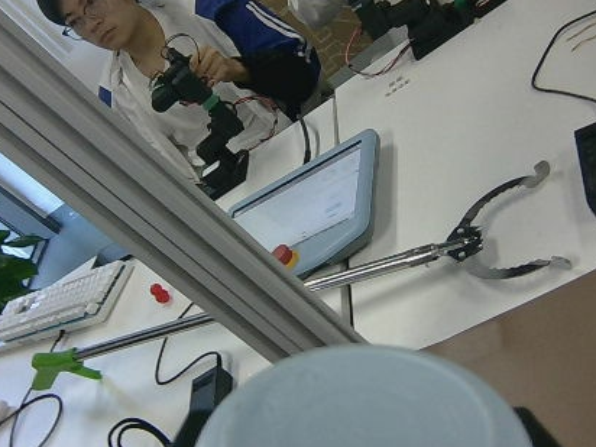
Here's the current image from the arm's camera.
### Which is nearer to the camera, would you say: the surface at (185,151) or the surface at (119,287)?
The surface at (119,287).

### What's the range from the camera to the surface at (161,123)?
About 1.60 m.

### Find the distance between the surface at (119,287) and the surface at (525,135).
About 0.77 m.

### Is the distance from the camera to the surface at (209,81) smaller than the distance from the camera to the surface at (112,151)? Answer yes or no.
No.

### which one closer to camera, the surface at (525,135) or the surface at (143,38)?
The surface at (525,135).

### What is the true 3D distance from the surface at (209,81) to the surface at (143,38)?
About 0.19 m.

